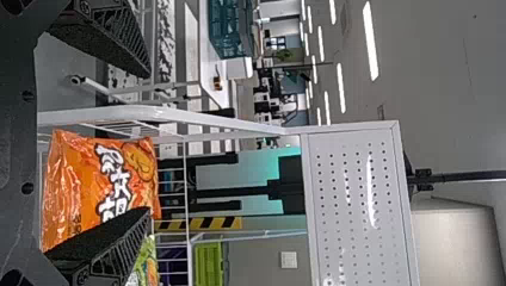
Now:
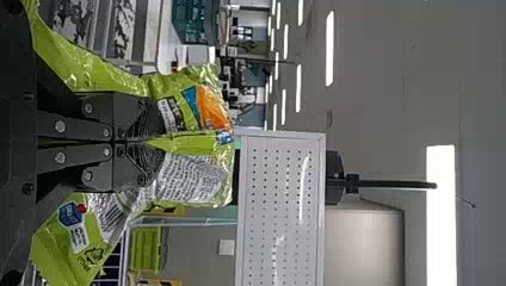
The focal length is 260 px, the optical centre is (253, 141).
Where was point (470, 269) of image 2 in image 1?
out of view
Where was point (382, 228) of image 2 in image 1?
[468, 228]
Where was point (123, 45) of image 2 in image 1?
[168, 72]
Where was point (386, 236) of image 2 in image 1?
[472, 238]
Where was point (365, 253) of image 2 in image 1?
[449, 259]
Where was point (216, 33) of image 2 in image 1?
[252, 44]
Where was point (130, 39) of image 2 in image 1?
[173, 65]
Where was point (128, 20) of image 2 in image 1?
[169, 48]
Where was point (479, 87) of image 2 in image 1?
out of view
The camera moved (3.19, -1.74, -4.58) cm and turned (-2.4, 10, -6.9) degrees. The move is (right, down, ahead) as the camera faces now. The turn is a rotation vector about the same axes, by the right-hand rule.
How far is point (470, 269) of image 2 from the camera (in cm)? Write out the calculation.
Same point in image 1: out of view, so can't triangulate
Depth by eye ~ 155.6 cm
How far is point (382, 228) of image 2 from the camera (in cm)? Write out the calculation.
Same point in image 1: (468, 228)
Lens distortion: small
With the camera's turn undone = (468, 228) rotated by (2.4, -10, 6.9) degrees = (389, 227)
Parallax in x = 389 - 382 = 7 px, too small to triangulate
Depth by eye ~ 224.0 cm
